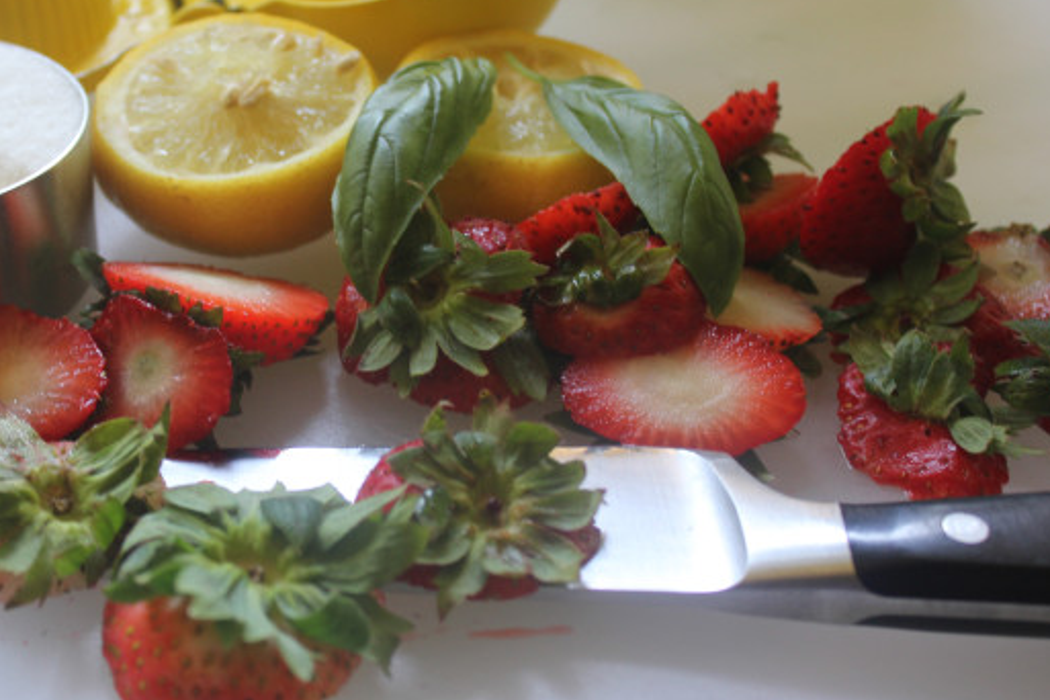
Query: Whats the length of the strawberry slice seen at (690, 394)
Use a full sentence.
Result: Tip to tip, the strawberry slice seen at (690, 394) measures about 1.6 inches.
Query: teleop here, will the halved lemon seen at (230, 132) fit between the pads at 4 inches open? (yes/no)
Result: yes
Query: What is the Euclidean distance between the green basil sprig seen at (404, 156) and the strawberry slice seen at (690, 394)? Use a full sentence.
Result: The 3D distance between the green basil sprig seen at (404, 156) and the strawberry slice seen at (690, 394) comes to 2.5 inches.
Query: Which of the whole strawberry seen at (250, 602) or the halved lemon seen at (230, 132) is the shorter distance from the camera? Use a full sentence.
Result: The nearer to the camera, of the whole strawberry seen at (250, 602) and the halved lemon seen at (230, 132), is the whole strawberry.
